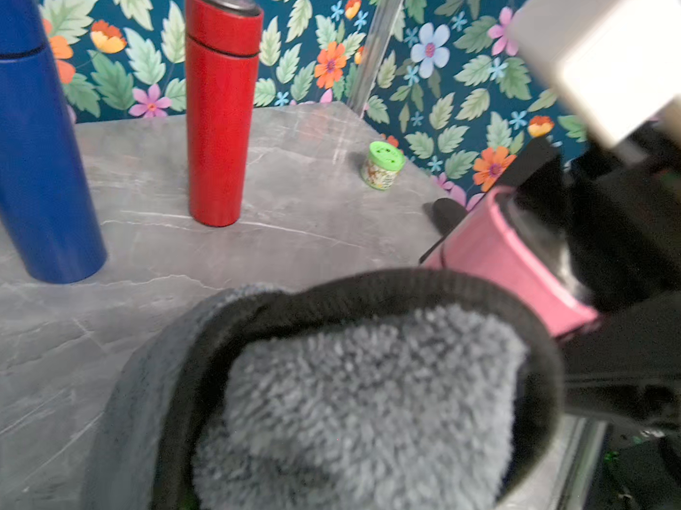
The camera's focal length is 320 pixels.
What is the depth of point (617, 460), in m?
0.37
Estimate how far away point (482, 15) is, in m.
0.59
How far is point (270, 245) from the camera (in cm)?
42.8
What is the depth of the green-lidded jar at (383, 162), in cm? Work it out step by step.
Real span ≈ 8.3 cm
Edges: (375, 187), (390, 144)
Apparent span = √((390 − 375)² + (187 − 144)²) = 46 px
Distance = focal length × real span / apparent span = 320 × 8.3 / 46 = 57.7 cm
